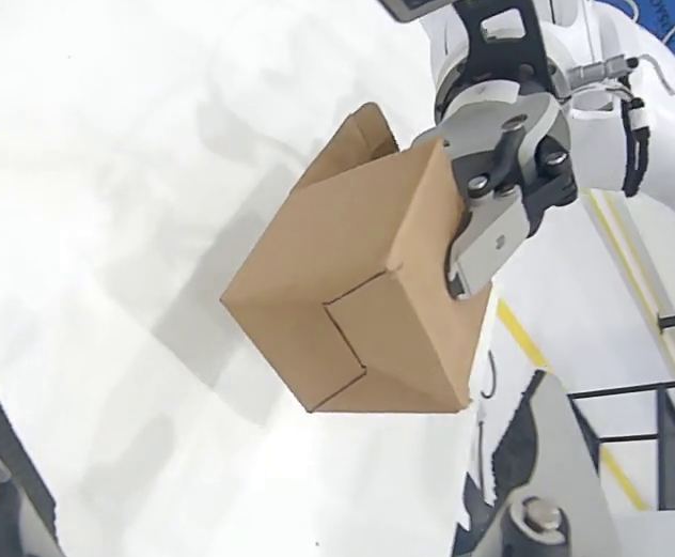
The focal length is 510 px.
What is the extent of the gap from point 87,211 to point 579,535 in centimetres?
25.3

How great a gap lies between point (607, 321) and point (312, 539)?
3056mm

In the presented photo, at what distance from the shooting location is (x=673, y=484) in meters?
1.775

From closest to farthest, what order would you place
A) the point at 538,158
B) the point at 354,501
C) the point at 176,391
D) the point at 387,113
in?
the point at 538,158
the point at 176,391
the point at 354,501
the point at 387,113

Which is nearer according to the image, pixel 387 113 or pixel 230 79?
pixel 230 79

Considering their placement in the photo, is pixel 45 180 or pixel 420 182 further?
pixel 45 180

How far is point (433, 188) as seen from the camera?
0.210 metres

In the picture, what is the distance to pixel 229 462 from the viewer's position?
0.281 m

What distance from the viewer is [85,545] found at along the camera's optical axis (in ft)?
0.672

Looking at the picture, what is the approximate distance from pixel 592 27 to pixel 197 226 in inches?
10.47

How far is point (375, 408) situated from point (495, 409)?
1751 mm

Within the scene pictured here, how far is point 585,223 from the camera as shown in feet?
10.354

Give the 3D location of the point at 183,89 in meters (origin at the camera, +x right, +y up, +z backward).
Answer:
(-0.099, 0.121, -0.333)

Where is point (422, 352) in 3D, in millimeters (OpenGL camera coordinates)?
(31, -27, -194)

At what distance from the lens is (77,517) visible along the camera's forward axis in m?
0.206

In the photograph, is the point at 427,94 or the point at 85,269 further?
the point at 427,94

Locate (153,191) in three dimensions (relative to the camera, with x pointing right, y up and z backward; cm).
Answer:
(-10.6, 5.0, -29.2)

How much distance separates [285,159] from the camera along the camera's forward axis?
1.300ft

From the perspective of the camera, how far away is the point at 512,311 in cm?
215.6

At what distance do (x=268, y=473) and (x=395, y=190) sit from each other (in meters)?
0.191

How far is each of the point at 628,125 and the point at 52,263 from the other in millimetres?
304

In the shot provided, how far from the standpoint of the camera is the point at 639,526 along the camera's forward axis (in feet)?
1.696

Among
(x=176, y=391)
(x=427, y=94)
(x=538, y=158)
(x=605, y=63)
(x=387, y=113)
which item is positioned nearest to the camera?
(x=538, y=158)
